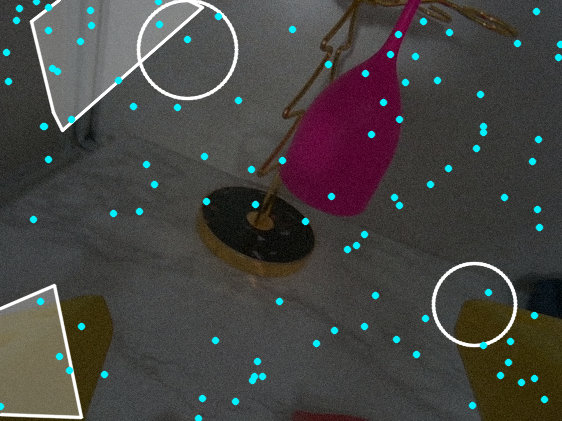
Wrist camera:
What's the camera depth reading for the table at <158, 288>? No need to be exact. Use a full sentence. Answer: The z-distance from the camera to the table at <158, 288> is 0.32 metres.
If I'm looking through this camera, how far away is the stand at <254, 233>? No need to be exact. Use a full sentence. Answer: The stand at <254, 233> is at a depth of 0.41 metres.
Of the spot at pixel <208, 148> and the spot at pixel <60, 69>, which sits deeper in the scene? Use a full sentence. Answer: Comparing how far the spot at pixel <208, 148> and the spot at pixel <60, 69> are from the camera, the farther is the spot at pixel <208, 148>.
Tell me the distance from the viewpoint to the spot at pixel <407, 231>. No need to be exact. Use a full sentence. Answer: The distance from the camera to the spot at pixel <407, 231> is 0.56 metres.
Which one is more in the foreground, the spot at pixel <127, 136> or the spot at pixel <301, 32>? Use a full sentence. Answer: Measured from the camera, the closer of the spot at pixel <127, 136> and the spot at pixel <301, 32> is the spot at pixel <301, 32>.
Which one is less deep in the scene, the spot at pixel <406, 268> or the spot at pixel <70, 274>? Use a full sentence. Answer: Between the spot at pixel <406, 268> and the spot at pixel <70, 274>, the lens is nearest to the spot at pixel <70, 274>.
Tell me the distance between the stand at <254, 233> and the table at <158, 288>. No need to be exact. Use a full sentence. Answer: Measured in 3D, the distance from the stand at <254, 233> to the table at <158, 288> is 0.13 metres.
